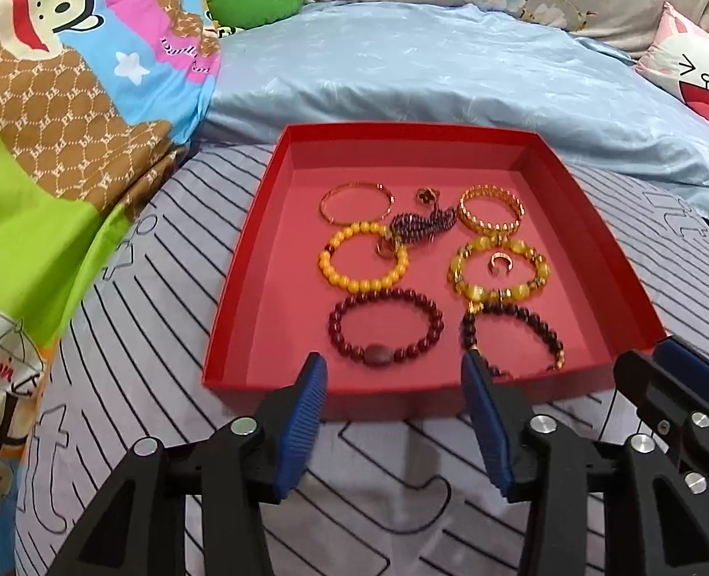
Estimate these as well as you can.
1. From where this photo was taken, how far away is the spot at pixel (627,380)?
9.7 centimetres
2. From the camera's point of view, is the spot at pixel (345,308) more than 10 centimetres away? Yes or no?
yes
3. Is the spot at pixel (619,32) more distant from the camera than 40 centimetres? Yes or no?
yes
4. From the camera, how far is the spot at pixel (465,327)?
20.3 centimetres
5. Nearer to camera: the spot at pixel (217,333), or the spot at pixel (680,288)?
the spot at pixel (217,333)
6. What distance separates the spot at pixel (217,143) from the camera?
44.8 centimetres
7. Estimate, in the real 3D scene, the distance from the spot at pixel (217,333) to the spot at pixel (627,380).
17.9 centimetres
